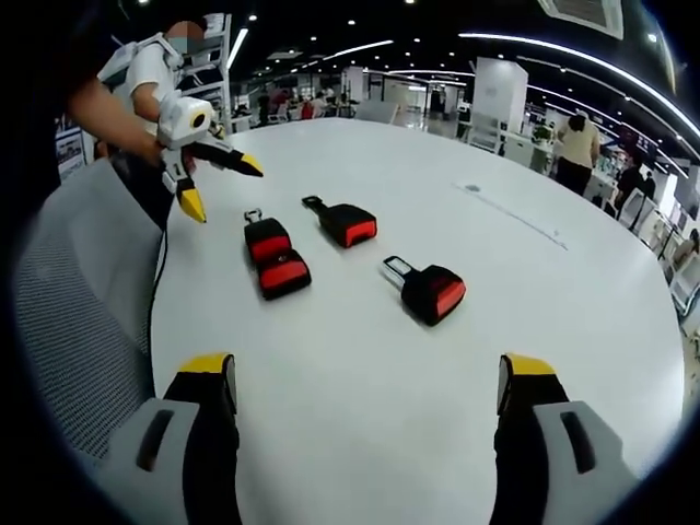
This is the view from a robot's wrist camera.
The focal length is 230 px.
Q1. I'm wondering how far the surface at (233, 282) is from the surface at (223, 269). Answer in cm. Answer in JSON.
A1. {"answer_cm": 3.2}

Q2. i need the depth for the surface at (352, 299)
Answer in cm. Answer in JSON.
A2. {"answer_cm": 22.8}

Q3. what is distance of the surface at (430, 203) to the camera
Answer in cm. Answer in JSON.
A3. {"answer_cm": 40.6}

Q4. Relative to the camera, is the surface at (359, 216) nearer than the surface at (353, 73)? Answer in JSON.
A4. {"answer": true}

